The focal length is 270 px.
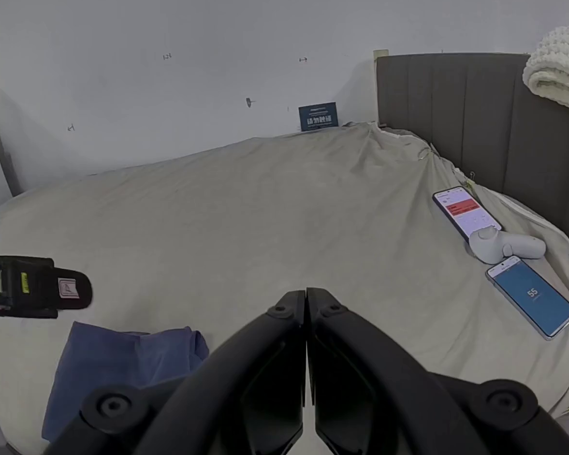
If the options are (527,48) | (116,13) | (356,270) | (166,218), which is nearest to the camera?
(356,270)

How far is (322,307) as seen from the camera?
9.3cm

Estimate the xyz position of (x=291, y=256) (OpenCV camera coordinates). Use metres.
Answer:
(0.011, 0.051, 0.482)

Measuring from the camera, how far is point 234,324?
382mm

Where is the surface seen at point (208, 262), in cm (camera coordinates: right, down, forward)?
(-14.2, 6.8, 50.4)

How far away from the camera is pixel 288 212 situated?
597mm

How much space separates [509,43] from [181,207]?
1.894 meters

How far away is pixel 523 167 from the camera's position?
37.1 cm

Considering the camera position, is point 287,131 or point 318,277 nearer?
point 318,277

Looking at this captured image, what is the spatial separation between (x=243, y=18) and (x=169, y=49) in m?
0.363

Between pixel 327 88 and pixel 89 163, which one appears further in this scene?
pixel 89 163

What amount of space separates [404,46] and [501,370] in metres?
1.344

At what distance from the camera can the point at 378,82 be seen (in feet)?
3.302

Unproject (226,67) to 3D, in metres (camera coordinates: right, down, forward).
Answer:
(-0.273, -0.689, 1.054)

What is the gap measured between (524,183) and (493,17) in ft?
4.572

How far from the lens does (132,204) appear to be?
0.769 meters

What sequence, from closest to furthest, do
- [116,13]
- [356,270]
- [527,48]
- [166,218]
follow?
1. [356,270]
2. [166,218]
3. [116,13]
4. [527,48]

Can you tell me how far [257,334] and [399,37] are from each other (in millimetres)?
1407

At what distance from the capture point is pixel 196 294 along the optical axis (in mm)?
440

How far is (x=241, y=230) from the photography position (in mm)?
571

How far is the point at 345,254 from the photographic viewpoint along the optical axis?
45.7 cm

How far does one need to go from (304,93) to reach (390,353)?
4.095 ft

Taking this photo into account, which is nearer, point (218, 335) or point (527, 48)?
point (218, 335)
